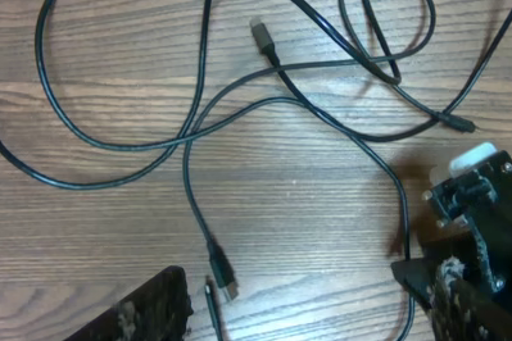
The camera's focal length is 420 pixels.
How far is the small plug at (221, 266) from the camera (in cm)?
35.0
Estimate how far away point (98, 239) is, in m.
0.330
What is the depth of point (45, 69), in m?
0.316
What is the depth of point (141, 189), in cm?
33.1
